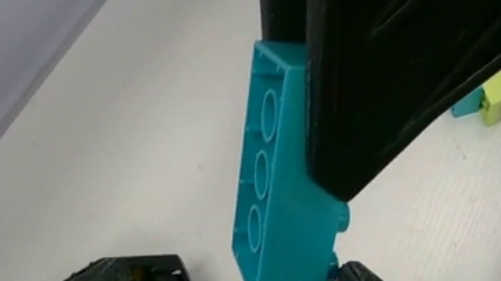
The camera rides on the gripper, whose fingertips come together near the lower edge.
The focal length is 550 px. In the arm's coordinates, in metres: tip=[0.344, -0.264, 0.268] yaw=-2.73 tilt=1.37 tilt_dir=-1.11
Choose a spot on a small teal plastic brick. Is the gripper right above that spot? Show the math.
Small teal plastic brick: at (287, 226)
Where the gripper would land: (232, 276)
Error right in the image ≈ 0.020 m
Error up in the image ≈ 0.002 m
Image right, in the arm's axes = (cos(yaw), sin(yaw)) = (cos(-2.73), sin(-2.73)) = (-0.916, -0.400)
Image up, in the arm's axes = (-sin(yaw), cos(yaw)) = (0.400, -0.916)
Move = error right × image right + error up × image up = 0.020 × (-0.916, -0.400) + 0.002 × (0.400, -0.916) = (-0.018, -0.010) m
New position = tip + move = (0.344, -0.264) + (-0.018, -0.010) = (0.326, -0.274) m
Length of the move = √((-0.018)² + (-0.010)²) = 0.021 m
Lined up (within 0.02 m)? 0.021 ≥ 0.02, so no
